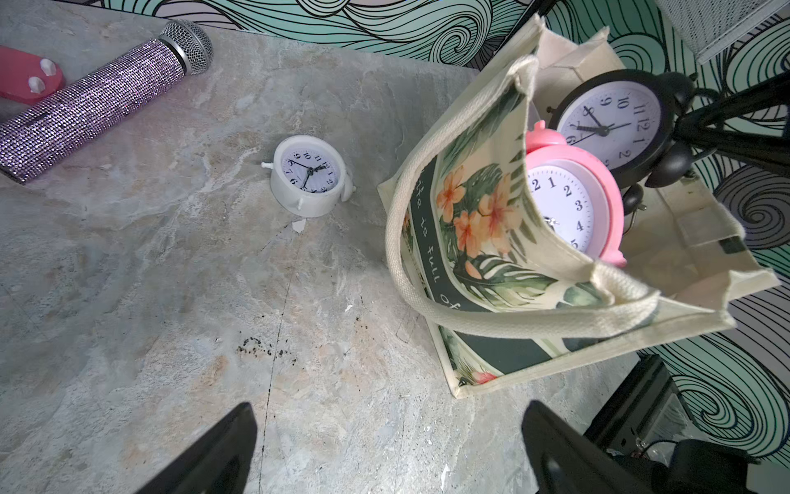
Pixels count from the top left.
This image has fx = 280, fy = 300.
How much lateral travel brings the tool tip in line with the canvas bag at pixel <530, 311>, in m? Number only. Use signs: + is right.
0.094
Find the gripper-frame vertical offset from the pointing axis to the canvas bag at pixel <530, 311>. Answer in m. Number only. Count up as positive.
-0.027
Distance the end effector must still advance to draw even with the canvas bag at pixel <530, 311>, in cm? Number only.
8.5
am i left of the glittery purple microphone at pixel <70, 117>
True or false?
False.
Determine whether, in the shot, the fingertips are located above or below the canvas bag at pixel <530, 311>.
Below.
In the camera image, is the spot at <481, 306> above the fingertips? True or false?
True.
